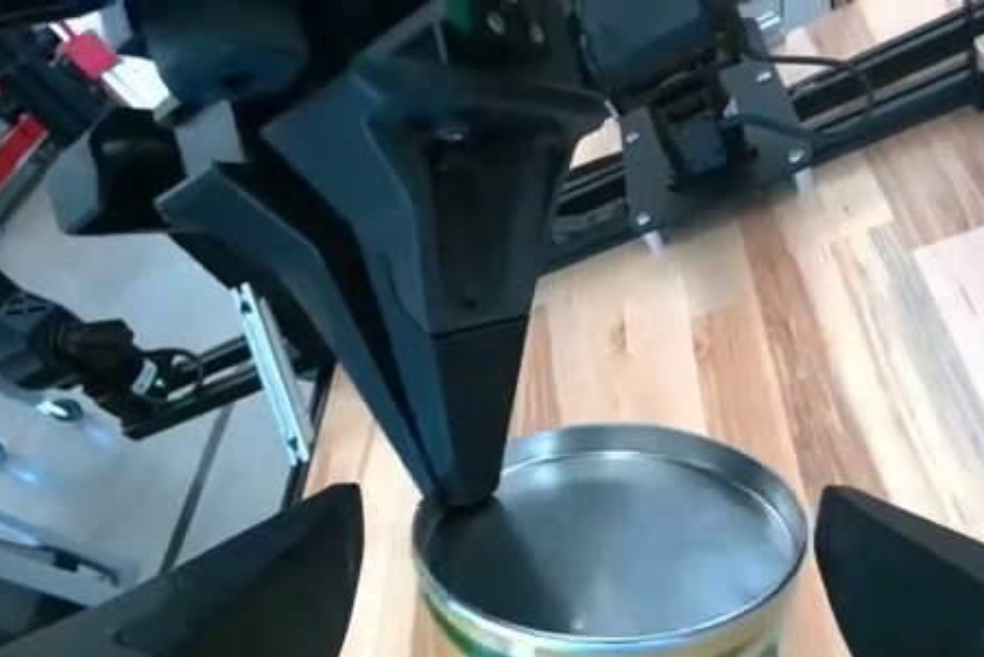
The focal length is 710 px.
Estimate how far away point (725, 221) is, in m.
0.49
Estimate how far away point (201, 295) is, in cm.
256.6
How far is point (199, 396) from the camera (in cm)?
70.9
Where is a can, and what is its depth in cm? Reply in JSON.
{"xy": [607, 581], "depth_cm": 12.0}
